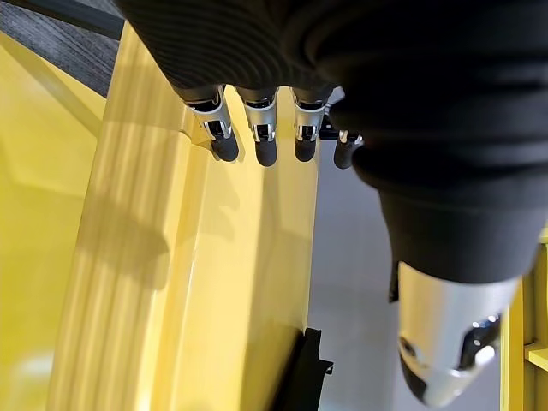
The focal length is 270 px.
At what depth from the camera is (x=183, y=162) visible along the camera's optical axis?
0.129m

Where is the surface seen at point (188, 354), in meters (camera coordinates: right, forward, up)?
(-0.045, 0.133, -0.066)

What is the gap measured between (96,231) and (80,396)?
70mm

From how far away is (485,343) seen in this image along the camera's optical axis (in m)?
0.062

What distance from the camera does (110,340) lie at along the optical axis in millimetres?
113

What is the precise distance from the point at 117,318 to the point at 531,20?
0.481ft

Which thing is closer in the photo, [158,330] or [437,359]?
[437,359]

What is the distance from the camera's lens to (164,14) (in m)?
0.062

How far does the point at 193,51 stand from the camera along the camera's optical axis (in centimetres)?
7.4

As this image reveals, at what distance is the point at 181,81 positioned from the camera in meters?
0.089

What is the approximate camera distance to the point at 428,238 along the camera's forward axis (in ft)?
0.179

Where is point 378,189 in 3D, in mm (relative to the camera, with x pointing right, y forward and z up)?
(22, 58, 7)

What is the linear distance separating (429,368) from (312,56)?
0.080 metres

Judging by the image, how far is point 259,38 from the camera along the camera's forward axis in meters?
0.066

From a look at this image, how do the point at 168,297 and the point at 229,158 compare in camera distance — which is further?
the point at 229,158

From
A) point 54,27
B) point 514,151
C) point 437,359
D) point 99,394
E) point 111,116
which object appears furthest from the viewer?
point 54,27

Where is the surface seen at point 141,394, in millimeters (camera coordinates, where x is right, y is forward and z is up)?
(-56, 108, -70)

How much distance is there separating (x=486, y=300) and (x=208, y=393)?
0.487 ft

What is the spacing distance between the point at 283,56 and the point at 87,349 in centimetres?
13.5

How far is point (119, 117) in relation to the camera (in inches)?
5.35

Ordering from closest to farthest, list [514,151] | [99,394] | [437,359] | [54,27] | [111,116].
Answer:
[514,151] < [437,359] < [99,394] < [111,116] < [54,27]

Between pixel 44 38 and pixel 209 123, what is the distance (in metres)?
0.753
